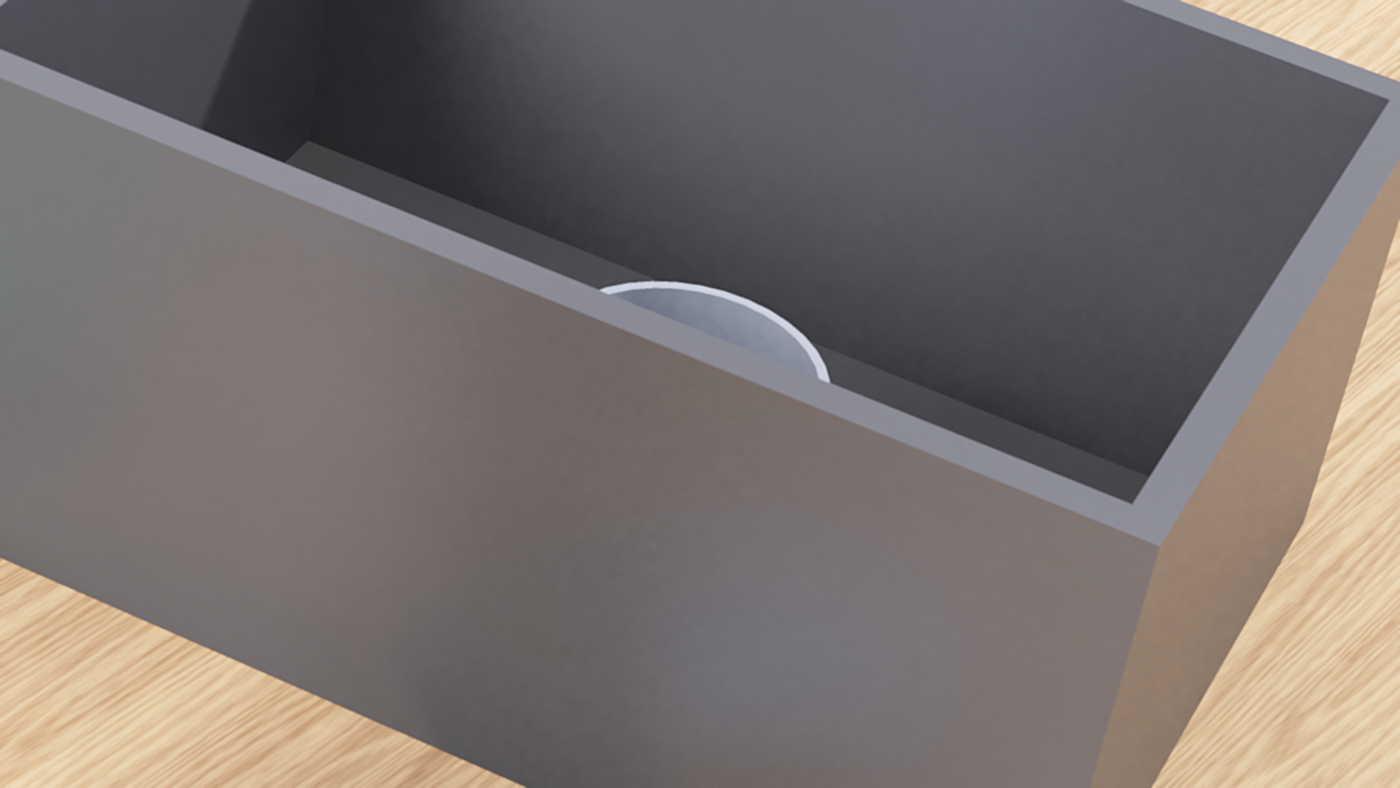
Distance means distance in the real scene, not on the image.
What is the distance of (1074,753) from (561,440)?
6.43 inches

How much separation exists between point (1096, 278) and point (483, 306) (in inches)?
11.25

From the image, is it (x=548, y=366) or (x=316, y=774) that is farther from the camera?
(x=316, y=774)

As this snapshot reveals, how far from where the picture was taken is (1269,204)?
1.31 metres

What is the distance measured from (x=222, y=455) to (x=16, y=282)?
0.253 ft

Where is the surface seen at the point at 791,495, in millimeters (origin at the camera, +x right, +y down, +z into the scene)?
(25, 27, 1128)

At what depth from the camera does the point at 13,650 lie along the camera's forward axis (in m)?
1.24

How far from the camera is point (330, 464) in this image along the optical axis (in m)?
1.19

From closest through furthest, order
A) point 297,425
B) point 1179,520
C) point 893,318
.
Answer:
point 1179,520 < point 297,425 < point 893,318

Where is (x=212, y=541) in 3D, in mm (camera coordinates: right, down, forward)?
(-142, 43, 1228)

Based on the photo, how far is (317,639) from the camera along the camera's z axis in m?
1.23

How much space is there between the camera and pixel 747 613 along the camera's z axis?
1.16m

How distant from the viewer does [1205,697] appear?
51.45 inches

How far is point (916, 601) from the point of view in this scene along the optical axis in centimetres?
112.9

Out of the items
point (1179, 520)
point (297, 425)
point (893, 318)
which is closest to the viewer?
point (1179, 520)

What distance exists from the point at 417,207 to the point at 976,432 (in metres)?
0.21

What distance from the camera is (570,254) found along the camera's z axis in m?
1.44

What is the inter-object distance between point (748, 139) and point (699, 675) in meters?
0.27

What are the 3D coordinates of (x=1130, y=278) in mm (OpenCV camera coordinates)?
(138, -37, 1350)

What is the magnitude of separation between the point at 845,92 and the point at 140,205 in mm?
279

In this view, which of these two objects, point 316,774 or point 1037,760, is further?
point 316,774

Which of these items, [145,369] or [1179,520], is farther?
[145,369]

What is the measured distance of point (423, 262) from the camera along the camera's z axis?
3.741 feet
